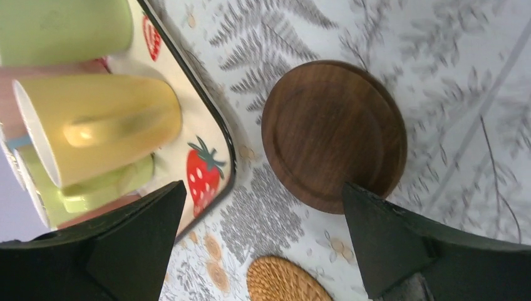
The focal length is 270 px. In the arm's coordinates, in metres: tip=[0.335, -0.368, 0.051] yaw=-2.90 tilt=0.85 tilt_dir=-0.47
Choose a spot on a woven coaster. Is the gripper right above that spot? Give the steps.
Woven coaster: at (279, 281)
Going straight down, the gripper lands at: (296, 169)
Offset right in the picture: about -0.017 m
Offset up in the picture: about -0.110 m
Picture right, in the arm's axes = (cos(yaw), sin(yaw)) = (cos(-2.90), sin(-2.90)) = (-0.971, -0.239)
Picture up, in the arm's axes = (-sin(yaw), cos(yaw)) = (0.239, -0.971)
Move = offset right * picture right + offset up * picture up = -0.017 * (-0.971, -0.239) + (-0.110) * (0.239, -0.971) = (-0.010, 0.111) m
Goal = tip + move = (0.335, -0.368) + (-0.010, 0.111) = (0.325, -0.257) m
Length of the move = sqrt((-0.010)^2 + 0.111^2) = 0.111 m
Lined up (within 0.02 m)? 0.111 >= 0.02, so no
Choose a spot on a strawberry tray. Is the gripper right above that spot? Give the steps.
Strawberry tray: at (196, 159)
Going straight down, the gripper lands at: (296, 169)
Offset right in the picture: about -0.118 m
Offset up in the picture: about -0.026 m (measured parallel to the ground, though from here the point appears above the landing spot)
Picture right, in the arm's axes = (cos(yaw), sin(yaw)) = (cos(-2.90), sin(-2.90)) = (-0.971, -0.239)
Picture up, in the arm's axes = (-sin(yaw), cos(yaw)) = (0.239, -0.971)
Move = offset right * picture right + offset up * picture up = -0.118 * (-0.971, -0.239) + (-0.026) * (0.239, -0.971) = (0.108, 0.053) m
Goal = tip + move = (0.335, -0.368) + (0.108, 0.053) = (0.443, -0.315) m
Length of the move = sqrt(0.108^2 + 0.053^2) = 0.120 m
Lined up (within 0.02 m)? 0.120 >= 0.02, so no
